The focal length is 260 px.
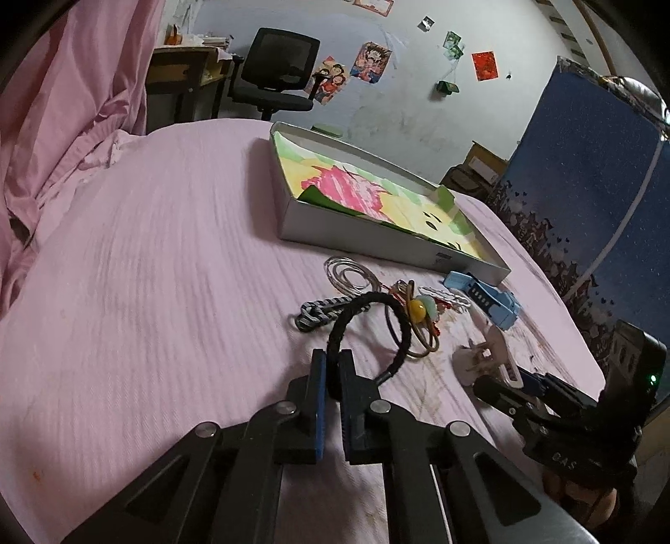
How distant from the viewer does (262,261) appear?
162 mm

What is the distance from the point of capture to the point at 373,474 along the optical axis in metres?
0.086

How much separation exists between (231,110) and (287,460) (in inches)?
83.31

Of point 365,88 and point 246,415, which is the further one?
point 365,88

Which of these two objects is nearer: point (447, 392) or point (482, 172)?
point (447, 392)

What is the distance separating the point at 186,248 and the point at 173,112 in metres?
1.965

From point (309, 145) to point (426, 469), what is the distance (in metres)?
0.405

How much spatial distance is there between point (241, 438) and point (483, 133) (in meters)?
3.146

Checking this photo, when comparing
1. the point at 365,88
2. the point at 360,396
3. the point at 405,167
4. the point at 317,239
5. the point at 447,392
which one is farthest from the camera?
the point at 405,167

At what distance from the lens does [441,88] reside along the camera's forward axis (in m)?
1.601

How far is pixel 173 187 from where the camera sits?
180mm

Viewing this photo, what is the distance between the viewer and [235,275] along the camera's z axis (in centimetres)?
14.4

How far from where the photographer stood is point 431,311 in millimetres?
184

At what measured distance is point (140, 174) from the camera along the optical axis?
0.180m

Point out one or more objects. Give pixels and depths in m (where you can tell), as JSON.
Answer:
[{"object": "bed", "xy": [168, 251], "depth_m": 0.134}, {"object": "black hair band", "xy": [356, 310]}]

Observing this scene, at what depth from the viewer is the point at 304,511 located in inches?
2.69

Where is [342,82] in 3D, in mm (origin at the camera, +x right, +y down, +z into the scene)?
(88, -1631, 1517)

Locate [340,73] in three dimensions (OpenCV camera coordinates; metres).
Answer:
(0.070, -1.678, 1.449)
